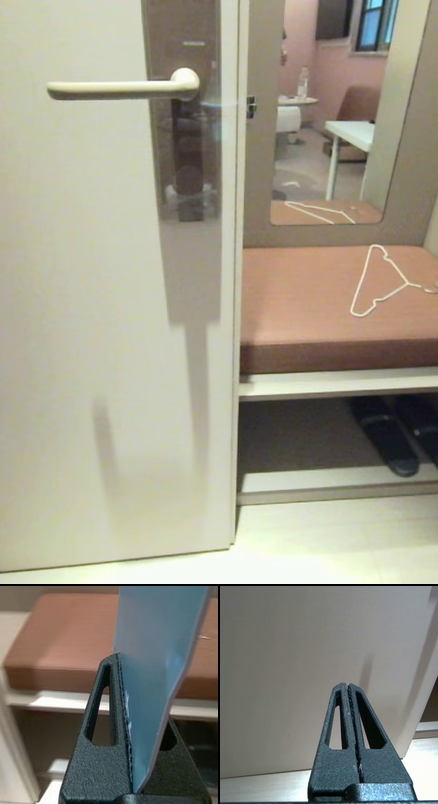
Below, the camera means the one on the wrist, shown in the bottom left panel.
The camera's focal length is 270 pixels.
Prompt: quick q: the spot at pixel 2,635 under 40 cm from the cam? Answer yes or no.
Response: no

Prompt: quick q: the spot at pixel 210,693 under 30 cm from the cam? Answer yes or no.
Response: no

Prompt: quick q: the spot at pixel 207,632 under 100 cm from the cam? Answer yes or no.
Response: yes

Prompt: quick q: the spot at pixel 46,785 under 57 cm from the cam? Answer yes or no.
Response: no

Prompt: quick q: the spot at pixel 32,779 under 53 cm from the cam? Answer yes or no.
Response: no

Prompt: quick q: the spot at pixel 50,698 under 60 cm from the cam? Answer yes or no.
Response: no

